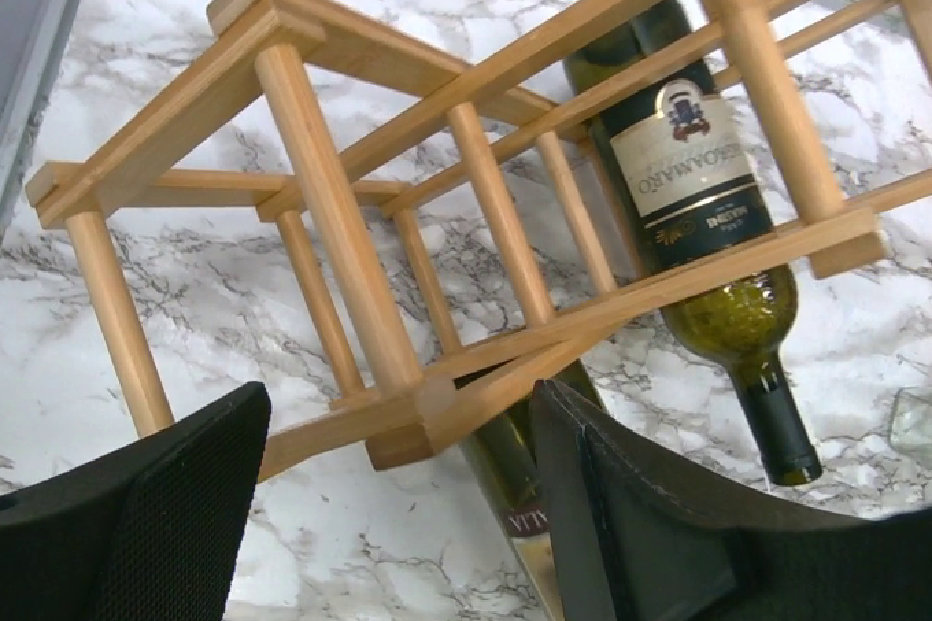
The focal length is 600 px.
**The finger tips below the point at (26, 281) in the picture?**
Yes.

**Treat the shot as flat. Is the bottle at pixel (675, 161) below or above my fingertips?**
In the shot, the bottle at pixel (675, 161) is above the fingertips.

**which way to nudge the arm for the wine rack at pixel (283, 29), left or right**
Left!

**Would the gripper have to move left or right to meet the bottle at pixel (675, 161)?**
Going by the photo, right.

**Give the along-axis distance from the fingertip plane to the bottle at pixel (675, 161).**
I'd say 0.186m.

